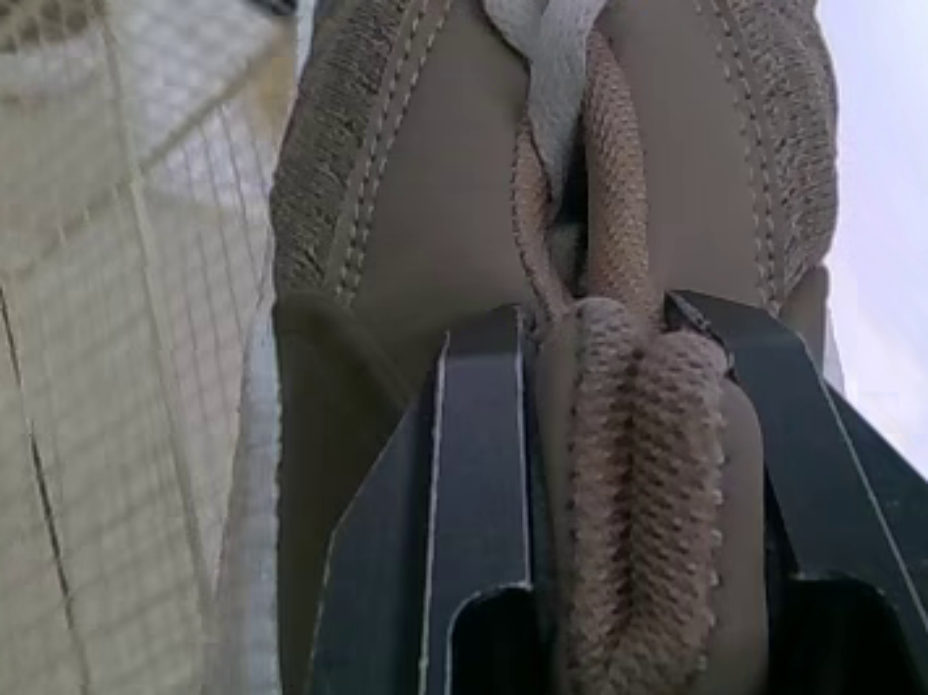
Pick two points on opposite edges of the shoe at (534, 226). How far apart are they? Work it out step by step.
True span ≈ 6.1 cm
Endpoints: (275, 226), (832, 226)
Span in the image = 832 − 275 = 557 px
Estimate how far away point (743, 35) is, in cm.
11.4
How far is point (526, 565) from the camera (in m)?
0.059
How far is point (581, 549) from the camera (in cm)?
6.4
